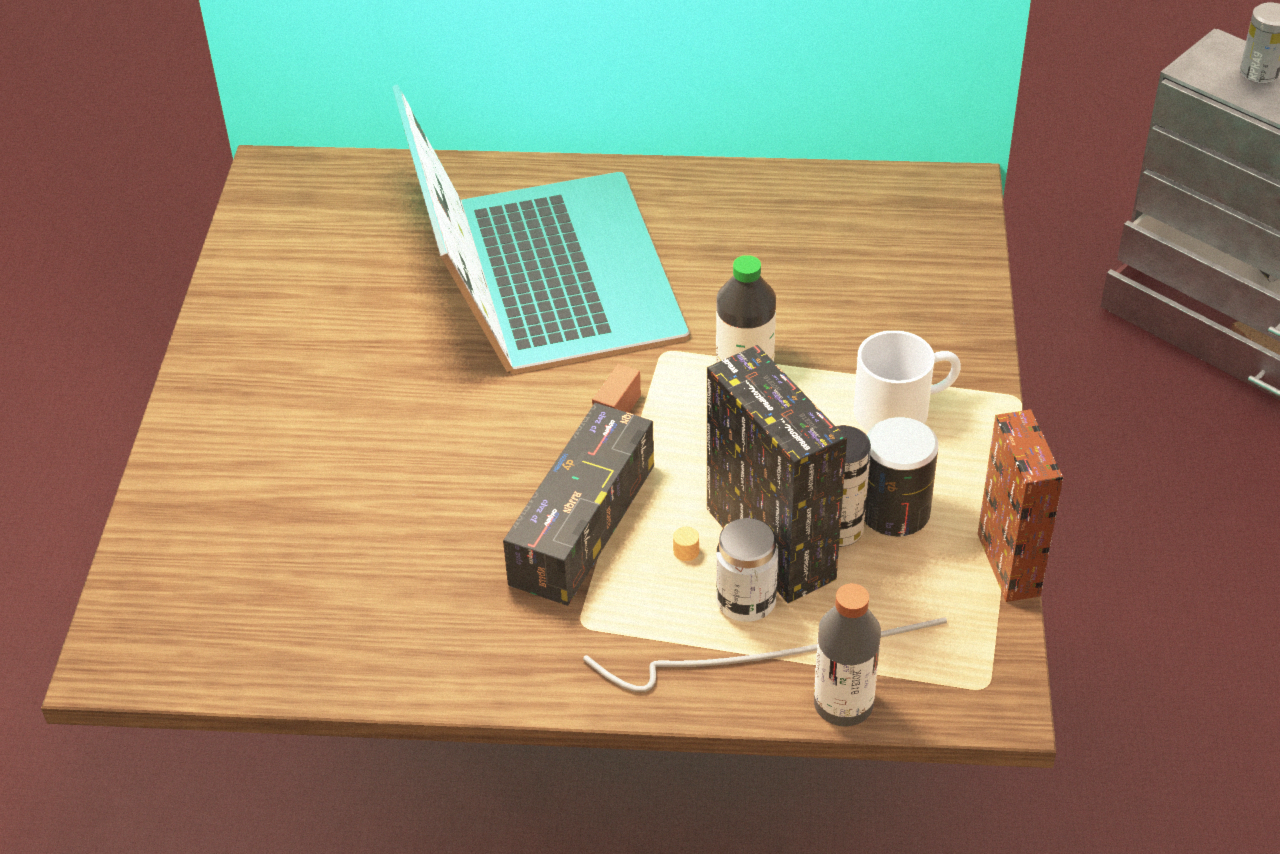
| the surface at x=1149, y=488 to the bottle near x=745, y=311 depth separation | 1.2 meters |
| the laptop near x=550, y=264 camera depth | 2.3 meters |
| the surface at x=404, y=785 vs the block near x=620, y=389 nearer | The block near x=620, y=389 |
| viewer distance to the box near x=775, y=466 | 1.9 meters |
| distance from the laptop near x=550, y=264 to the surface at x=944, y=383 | 0.5 meters |
